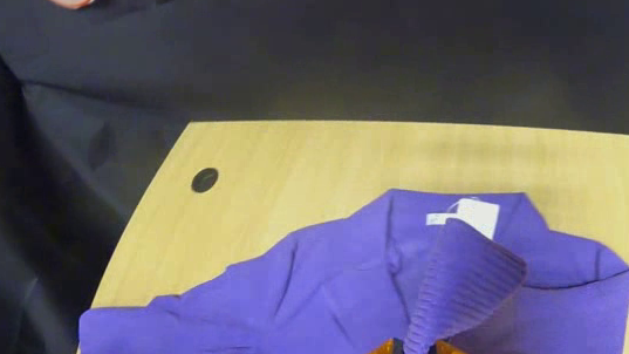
The scene depth at the spot at (310,273) is 0.453 meters.
The estimated depth of the flat sleeve at (154,335) from the camera is 0.455 meters.
The nearer to the camera, of the purple garment at (341,306) and the spot at (280,140), is the purple garment at (341,306).
Along the camera's viewing axis, the spot at (524,53) is 0.344 meters out.
Measured point to point, the purple garment at (341,306) and the flat sleeve at (154,335) are 0.280 meters apart.
distance from the spot at (310,273) to the spot at (568,104) is roughly 0.417 meters
Between the spot at (568,104) and the spot at (123,301), the one lying at greater depth is the spot at (123,301).
